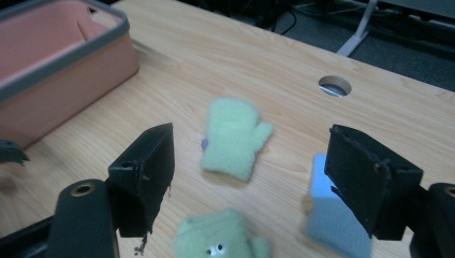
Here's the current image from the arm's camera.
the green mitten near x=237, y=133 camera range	29 centimetres
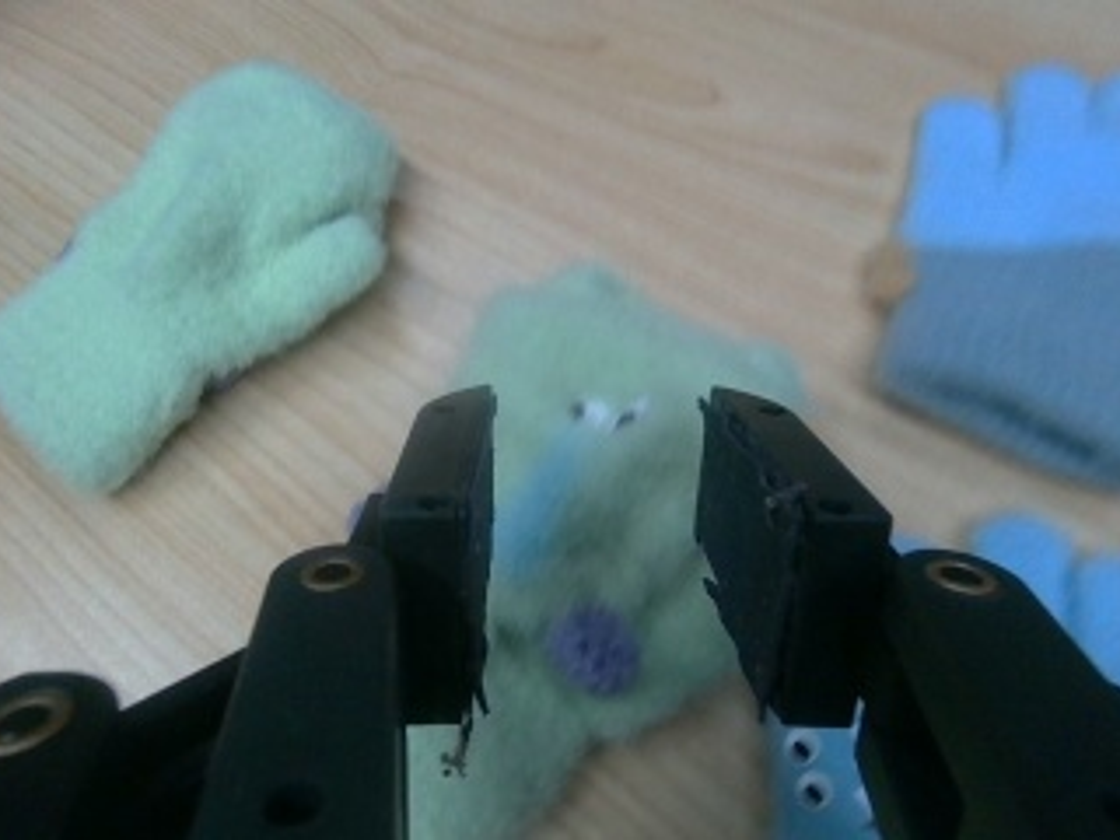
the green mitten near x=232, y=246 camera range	18 centimetres
